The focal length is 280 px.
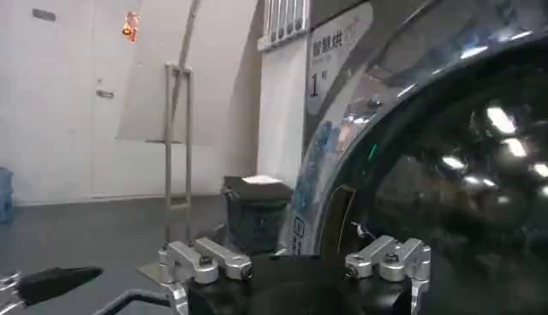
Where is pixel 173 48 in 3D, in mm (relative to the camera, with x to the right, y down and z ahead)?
(-506, -559, 1369)

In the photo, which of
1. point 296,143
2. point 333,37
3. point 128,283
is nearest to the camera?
point 333,37

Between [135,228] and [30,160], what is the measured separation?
1.447 metres

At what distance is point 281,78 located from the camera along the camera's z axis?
204.0 cm

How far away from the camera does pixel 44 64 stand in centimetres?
266.1

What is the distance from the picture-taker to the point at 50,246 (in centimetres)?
174.4

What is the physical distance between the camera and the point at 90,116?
2.889 meters

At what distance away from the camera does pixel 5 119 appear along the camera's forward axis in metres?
2.534

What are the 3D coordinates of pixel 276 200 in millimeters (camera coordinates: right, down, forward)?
(2, 255, 1839)

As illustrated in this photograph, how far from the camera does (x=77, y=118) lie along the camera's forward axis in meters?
2.831

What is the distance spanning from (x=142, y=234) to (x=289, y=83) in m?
1.530

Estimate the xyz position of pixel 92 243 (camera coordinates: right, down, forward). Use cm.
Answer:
(-120.6, 53.5, 181.0)

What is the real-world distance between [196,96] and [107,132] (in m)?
1.965

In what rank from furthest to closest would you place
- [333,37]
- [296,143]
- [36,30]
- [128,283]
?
[36,30] → [296,143] → [128,283] → [333,37]

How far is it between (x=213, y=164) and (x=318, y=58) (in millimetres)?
3185

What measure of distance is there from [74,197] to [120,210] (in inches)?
23.41

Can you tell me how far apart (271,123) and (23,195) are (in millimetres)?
2493

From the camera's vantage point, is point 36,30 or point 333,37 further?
point 36,30

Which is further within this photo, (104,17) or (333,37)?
(104,17)

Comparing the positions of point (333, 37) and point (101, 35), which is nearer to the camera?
point (333, 37)

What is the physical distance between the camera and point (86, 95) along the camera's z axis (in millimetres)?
2855

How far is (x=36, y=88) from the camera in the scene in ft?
8.663

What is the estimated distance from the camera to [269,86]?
2.188 metres
